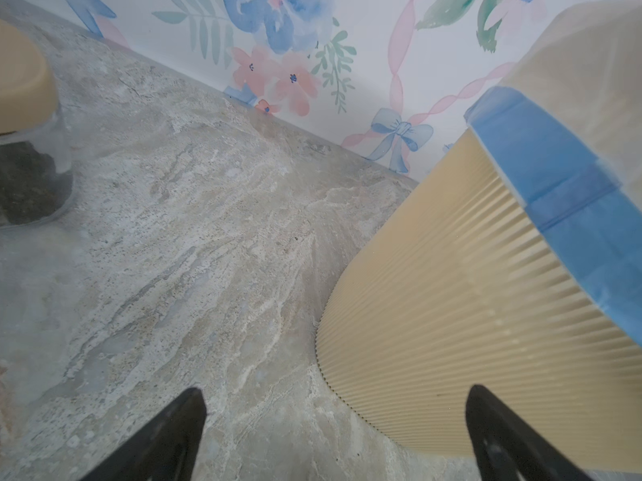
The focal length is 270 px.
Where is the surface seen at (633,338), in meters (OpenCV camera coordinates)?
(0.108, 0.032, 0.086)

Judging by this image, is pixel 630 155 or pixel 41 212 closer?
pixel 630 155

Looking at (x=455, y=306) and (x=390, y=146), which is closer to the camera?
(x=455, y=306)

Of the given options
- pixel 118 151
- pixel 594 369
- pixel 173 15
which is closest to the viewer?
pixel 594 369

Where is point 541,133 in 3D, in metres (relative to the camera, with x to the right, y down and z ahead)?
(0.093, -0.042, 0.108)

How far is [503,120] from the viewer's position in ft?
0.41

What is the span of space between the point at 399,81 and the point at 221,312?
18.12 inches

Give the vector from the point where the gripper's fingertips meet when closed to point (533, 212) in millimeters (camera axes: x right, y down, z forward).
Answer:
(80, -63, 9)

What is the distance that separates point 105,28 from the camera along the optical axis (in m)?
0.39

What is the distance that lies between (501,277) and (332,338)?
172 mm

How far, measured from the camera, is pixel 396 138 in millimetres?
569

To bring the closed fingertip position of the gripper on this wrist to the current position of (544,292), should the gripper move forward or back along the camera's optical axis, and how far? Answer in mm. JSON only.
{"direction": "forward", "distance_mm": 20}

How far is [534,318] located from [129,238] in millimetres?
313

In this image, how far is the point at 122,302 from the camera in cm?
23.2

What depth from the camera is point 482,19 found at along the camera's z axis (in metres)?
0.42

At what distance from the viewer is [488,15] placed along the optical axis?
411 mm

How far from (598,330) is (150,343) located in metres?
0.28

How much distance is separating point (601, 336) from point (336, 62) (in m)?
0.47

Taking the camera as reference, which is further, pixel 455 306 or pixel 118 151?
pixel 118 151

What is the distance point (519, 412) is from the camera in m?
0.15

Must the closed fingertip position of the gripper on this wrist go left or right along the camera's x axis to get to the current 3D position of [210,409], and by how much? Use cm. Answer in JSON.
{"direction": "left", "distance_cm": 9.5}

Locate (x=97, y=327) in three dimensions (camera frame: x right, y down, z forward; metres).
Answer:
(-0.172, 0.063, 0.216)

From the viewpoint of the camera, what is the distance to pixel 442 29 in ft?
1.39

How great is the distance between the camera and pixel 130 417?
199 mm

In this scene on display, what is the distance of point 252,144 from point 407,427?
38.7 centimetres

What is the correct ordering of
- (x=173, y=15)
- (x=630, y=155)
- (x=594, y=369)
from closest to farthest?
1. (x=630, y=155)
2. (x=594, y=369)
3. (x=173, y=15)

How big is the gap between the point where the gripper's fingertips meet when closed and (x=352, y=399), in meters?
0.20
